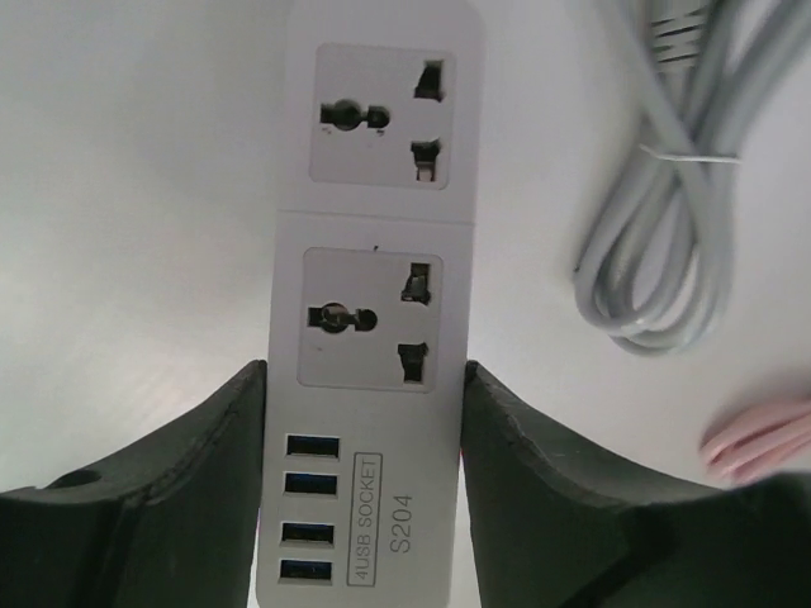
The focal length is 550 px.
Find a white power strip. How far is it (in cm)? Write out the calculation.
Position in the image: (384, 76)
Opposite edges: (272, 298), (468, 310)
Size in the image = √((468 − 272)² + (310 − 298)²) = 196 px
Real size ≈ 4.7 cm
Distance from the camera = focal length × real size / size in the image = 550 × 4.7 / 196 = 13.2 cm
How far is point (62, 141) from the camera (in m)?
0.155
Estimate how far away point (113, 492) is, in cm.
6.3
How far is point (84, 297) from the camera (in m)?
0.174
